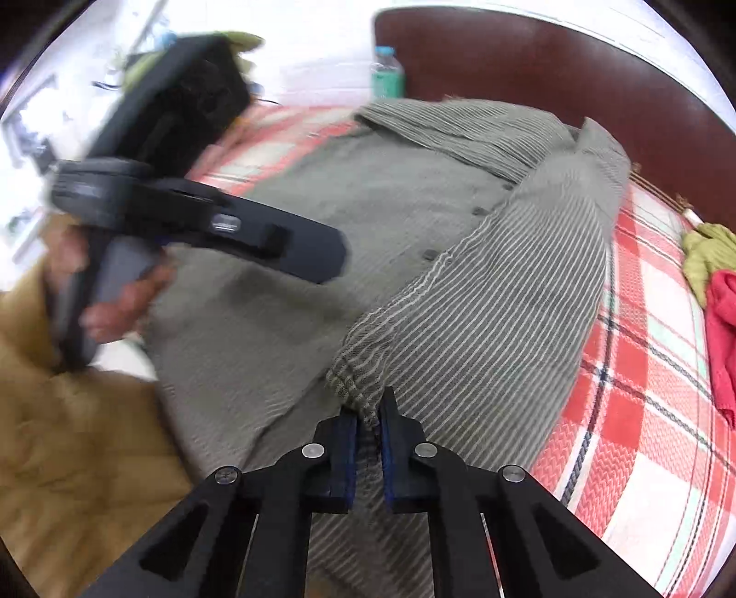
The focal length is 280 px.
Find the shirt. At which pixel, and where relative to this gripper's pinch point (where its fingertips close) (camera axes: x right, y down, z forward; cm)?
(368, 207), offset (-0.2, -13.0, 10.1)

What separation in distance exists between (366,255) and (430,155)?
171 millimetres

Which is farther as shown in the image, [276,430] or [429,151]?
[429,151]

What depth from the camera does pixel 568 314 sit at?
13.9cm

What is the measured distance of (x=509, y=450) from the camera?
10.7 centimetres

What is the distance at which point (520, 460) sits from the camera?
0.10m

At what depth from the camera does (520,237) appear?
6.92 inches

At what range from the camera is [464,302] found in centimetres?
14.8

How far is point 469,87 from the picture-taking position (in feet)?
1.20

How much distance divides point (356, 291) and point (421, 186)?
0.442 ft

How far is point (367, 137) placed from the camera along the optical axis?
0.31 metres

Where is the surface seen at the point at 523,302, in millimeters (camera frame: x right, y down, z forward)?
(89, -9, 148)

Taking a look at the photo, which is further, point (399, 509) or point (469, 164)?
point (469, 164)

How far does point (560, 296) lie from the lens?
0.478ft

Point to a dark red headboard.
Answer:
[528, 60]

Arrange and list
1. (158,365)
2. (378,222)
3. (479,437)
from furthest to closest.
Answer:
(378,222) → (158,365) → (479,437)

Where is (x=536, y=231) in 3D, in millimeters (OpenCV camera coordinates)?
(122, -64, 176)

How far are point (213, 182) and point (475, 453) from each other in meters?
0.42

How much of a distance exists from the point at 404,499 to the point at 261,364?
11.6 cm

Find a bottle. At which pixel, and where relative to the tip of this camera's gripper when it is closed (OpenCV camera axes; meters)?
(386, 74), offset (0.030, -0.508, 0.269)
